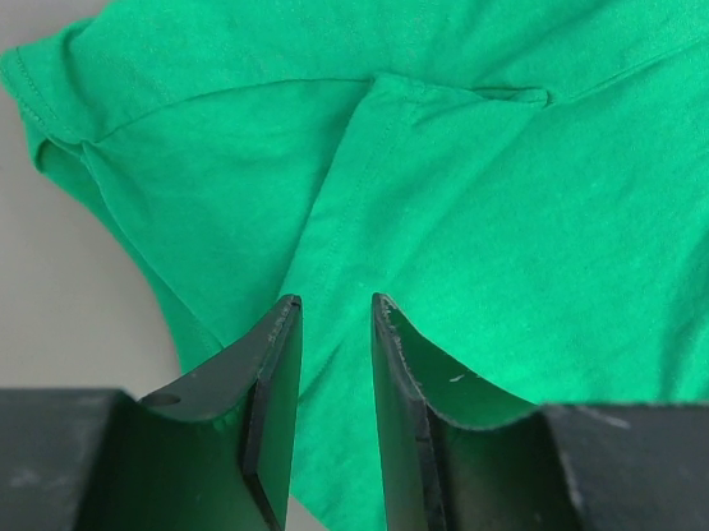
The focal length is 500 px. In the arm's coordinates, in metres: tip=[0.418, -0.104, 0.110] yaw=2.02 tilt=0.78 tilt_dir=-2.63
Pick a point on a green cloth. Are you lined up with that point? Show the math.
Green cloth: pixel (475, 128)
Where the gripper would land, going straight down: (346, 269)
Gap right in the picture ≈ 0.054 m
Gap up in the picture ≈ 0.061 m
Picture right, in the arm's axes = (cos(yaw), sin(yaw)) = (cos(2.02), sin(2.02)) = (-0.434, 0.901)
Picture up, in the arm's axes = (-sin(yaw), cos(yaw)) = (-0.901, -0.434)
Move = gap right · picture right + gap up · picture up = 0.054 · (-0.434, 0.901) + 0.061 · (-0.901, -0.434) = (-0.078, 0.022) m
Goal = tip + move = (0.418, -0.104) + (-0.078, 0.022) = (0.340, -0.082) m
Distance to move = √((-0.078)² + 0.022²) = 0.081 m
Lined up (within 0.02 m)? 0.081 ≥ 0.02, so no
